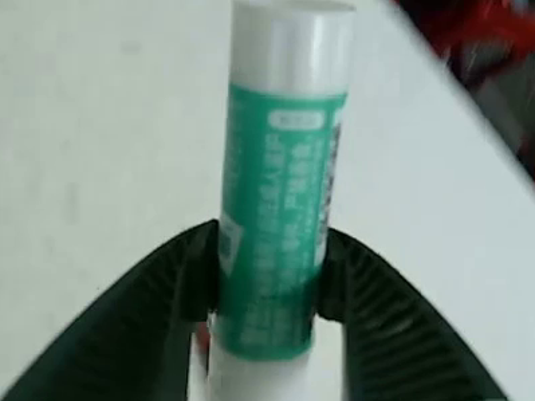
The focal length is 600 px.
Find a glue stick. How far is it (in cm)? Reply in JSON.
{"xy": [290, 46], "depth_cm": 10.7}
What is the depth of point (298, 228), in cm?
12.1
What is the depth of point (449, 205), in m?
0.430
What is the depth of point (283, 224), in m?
0.119
